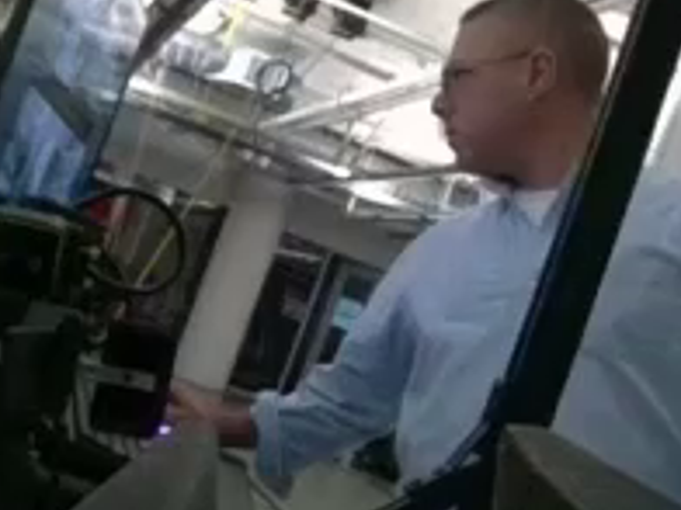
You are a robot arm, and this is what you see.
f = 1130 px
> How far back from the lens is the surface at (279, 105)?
Its depth is about 552 cm.
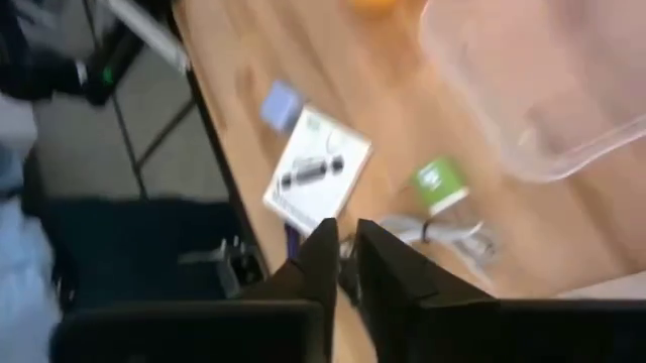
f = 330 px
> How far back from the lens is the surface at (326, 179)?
Its depth is about 33 cm.
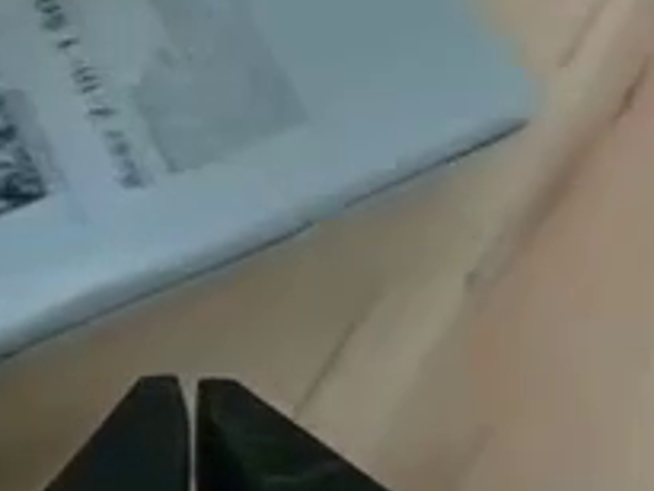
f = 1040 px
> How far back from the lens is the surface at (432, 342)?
Its depth is about 15 cm.
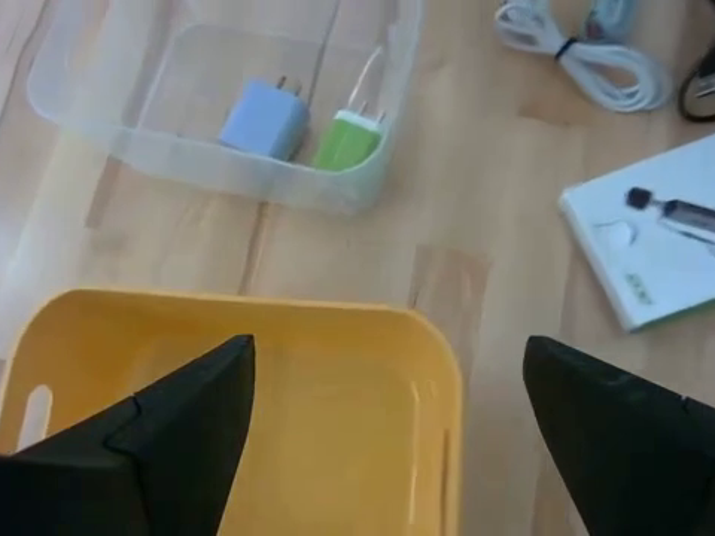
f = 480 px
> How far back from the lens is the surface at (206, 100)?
Its depth is about 33 cm.
